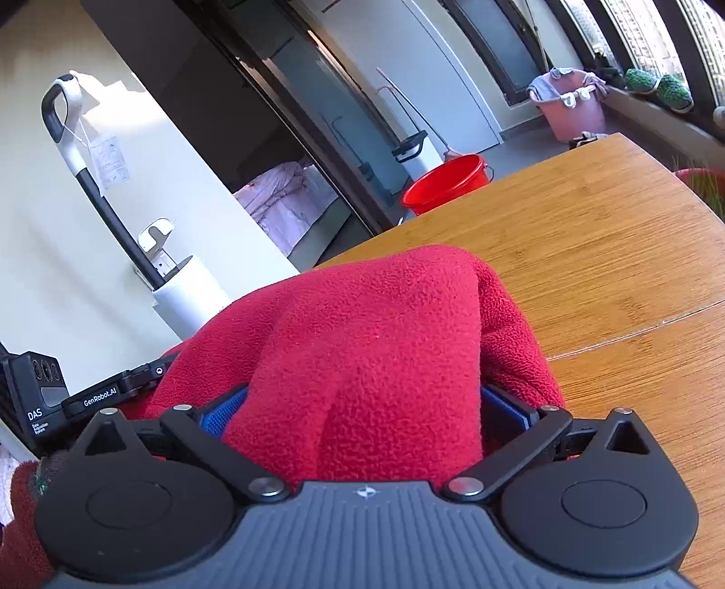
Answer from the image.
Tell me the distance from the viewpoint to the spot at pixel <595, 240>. Around 19.2cm
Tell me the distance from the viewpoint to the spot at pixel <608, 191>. Around 21.4cm
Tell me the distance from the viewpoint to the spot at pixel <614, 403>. Around 11.4cm
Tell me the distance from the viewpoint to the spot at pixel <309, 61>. Around 185.3cm
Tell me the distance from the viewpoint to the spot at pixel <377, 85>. Around 199.5cm
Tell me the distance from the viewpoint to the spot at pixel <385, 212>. Around 179.2cm
